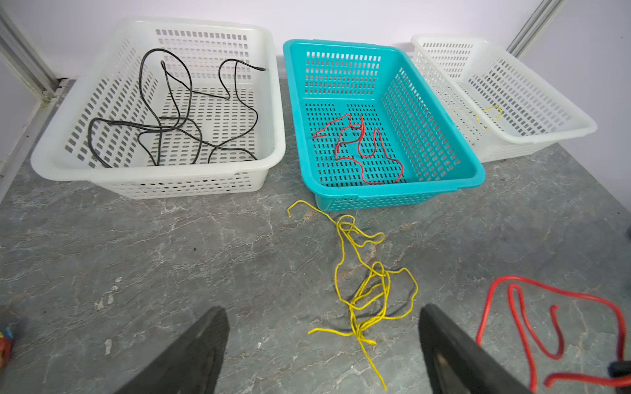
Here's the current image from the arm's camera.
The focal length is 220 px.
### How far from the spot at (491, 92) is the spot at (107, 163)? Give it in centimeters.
82.7cm or so.

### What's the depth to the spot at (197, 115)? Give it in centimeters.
43.1cm, roughly.

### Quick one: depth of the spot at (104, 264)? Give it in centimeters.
Somewhere near 28.2cm.

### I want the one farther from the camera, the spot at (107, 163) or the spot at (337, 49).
The spot at (337, 49) is the more distant one.

